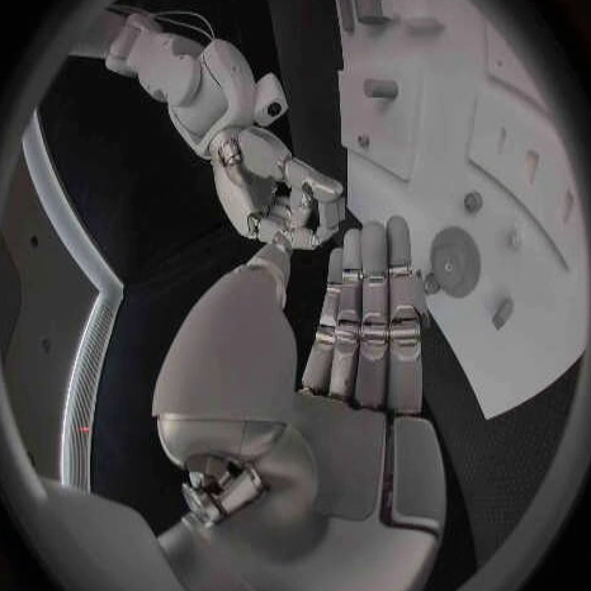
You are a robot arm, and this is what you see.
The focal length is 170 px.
> Is the point at column 415, row 237 at a shallower depth than the point at column 181, row 256?
yes
> camera distance: the point at column 386, row 166 less than the point at column 351, row 195?
yes
> How far does the camera sit from the point at column 443, row 269, in centimetres? Digits only.
15.0
> How far from the camera would you say the point at column 160, row 187 is, in centimetres? Digits only.
92.8
> If you measured straight from the point at column 415, row 237 to the point at column 386, row 166 with a ruler, what would you get, in centimetres? Digits only.
8.7
